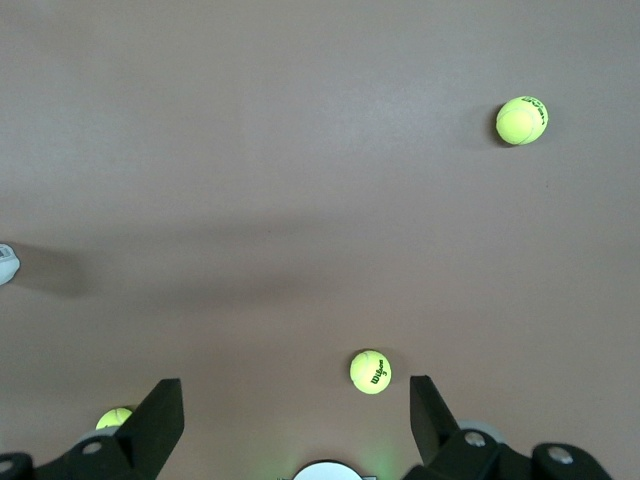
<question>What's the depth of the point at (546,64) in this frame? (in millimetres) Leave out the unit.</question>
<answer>565</answer>
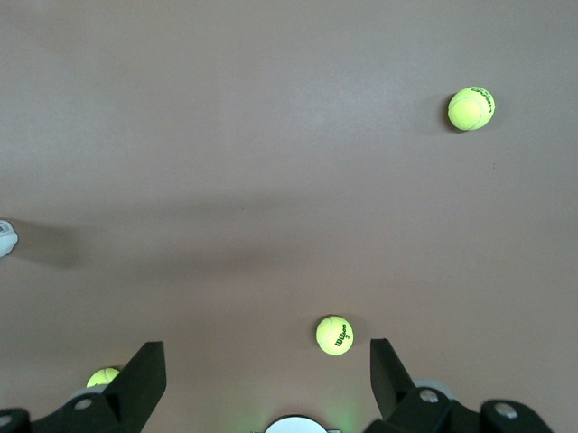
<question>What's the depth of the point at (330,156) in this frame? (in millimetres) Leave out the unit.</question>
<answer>608</answer>
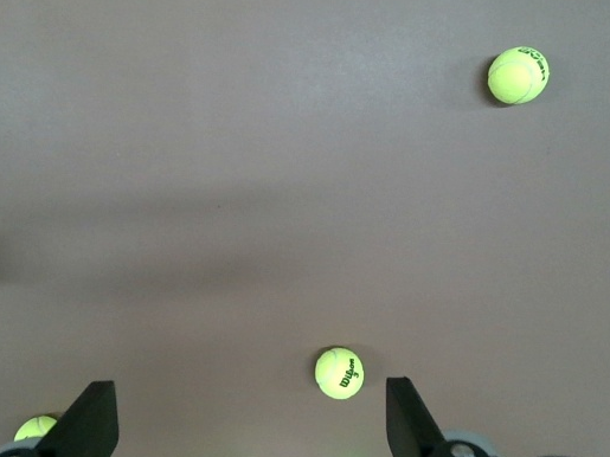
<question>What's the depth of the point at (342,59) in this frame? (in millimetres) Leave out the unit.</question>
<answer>584</answer>
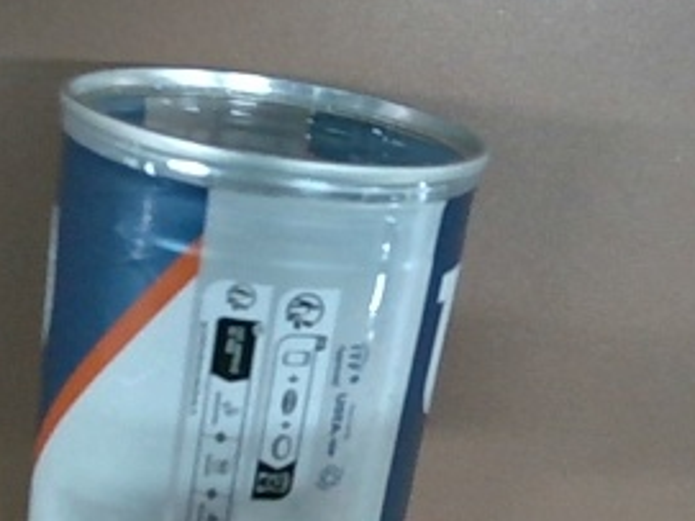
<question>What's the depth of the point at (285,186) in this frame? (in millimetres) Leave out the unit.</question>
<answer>134</answer>
